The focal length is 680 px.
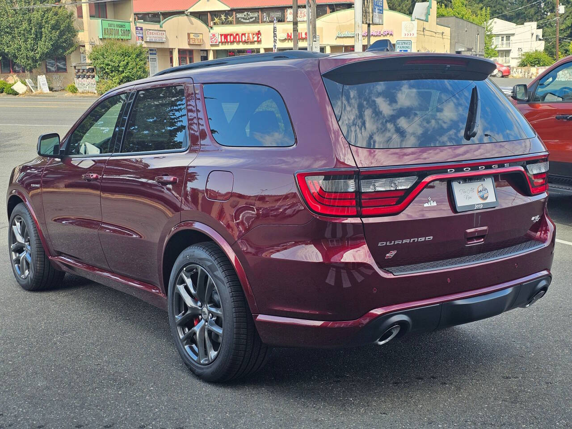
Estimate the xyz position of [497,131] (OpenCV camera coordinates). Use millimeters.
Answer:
(1158, -456, 3703)

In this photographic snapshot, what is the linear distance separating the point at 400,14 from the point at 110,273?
63.0 metres

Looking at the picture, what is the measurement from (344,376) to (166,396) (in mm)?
1023

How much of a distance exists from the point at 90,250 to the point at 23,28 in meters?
51.4

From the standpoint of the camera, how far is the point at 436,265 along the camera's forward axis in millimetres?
3363

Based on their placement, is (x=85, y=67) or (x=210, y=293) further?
(x=85, y=67)

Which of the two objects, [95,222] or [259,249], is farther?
[95,222]

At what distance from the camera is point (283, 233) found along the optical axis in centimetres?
330

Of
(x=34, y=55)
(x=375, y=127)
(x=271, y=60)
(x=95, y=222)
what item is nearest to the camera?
(x=375, y=127)

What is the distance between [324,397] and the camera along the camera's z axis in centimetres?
366

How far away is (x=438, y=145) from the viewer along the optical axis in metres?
3.39

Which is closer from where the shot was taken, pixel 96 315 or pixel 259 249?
pixel 259 249

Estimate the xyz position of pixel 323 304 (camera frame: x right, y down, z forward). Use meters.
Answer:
(0.18, 0.43, 3.26)

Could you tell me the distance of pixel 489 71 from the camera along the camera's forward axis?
157 inches

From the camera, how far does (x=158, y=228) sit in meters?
4.14

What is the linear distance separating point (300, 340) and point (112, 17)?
2325 inches

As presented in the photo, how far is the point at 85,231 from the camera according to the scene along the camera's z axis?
16.4 ft

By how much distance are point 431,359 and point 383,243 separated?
4.23ft

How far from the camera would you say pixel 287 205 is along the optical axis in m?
3.27

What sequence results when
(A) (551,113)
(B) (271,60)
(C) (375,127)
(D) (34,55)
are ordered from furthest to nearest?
(D) (34,55) → (A) (551,113) → (B) (271,60) → (C) (375,127)

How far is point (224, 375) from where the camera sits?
3738 mm

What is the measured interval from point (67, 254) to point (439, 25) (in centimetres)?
7418

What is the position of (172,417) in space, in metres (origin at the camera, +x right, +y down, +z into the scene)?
(-0.58, 1.03, 3.45)
